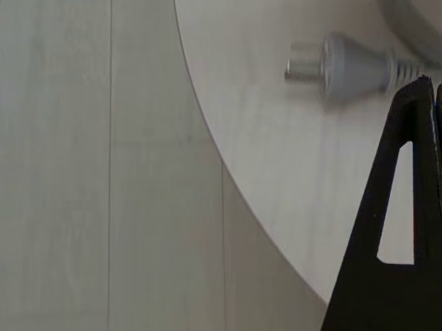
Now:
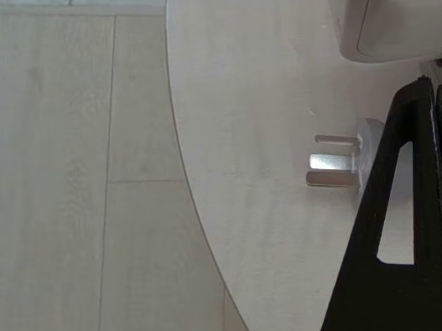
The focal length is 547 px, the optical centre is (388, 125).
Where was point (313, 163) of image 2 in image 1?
[289, 67]
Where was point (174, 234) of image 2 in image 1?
[176, 191]
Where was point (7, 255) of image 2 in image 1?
[21, 213]
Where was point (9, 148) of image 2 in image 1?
[17, 115]
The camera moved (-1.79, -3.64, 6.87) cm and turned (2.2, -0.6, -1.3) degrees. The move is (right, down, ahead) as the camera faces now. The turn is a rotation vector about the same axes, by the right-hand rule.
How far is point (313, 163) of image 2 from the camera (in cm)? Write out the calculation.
Same point in image 1: (289, 67)
Lens distortion: small
With the camera's turn undone = (289, 67) rotated by (-2.2, 0.6, 1.3) degrees = (296, 86)
Parallax in y = 86 - 163 = -77 px
Pixels from centre = 86 - 125 = -39 px
Depth = (focal length * move down - pixels from centre * move ahead) / parallax = (547 * (-3.64) - (-39) * 6.87) / (-77) = (-1991.08 - (-267.93)) / (-77) = -1723.15 / (-77) = 22.4 cm
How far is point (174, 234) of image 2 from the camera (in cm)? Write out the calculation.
Same point in image 1: (176, 191)
Lens distortion: small
With the camera's turn undone = (176, 191) rotated by (-2.2, 0.6, 1.3) degrees = (180, 207)
Parallax in y = 207 - 234 = -27 px
Pixels from centre = 207 - 125 = 82 px
Depth = (focal length * move down - pixels from centre * move ahead) / parallax = (547 * (-3.64) - 82 * 6.87) / (-27) = (-1991.08 - 563.34) / (-27) = -2554.42 / (-27) = 94.6 cm
